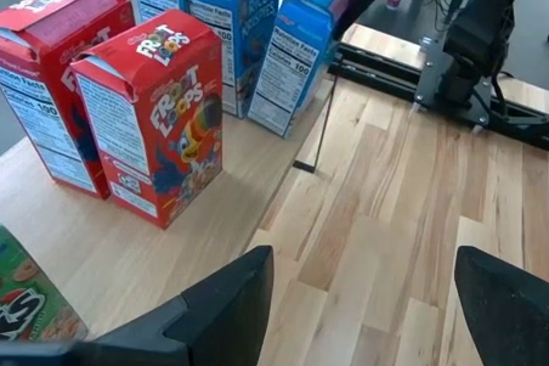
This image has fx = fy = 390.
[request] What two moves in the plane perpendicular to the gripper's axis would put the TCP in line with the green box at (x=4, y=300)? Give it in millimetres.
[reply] 142 millimetres left / 37 millimetres down
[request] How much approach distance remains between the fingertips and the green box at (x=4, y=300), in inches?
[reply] 1.4 inches
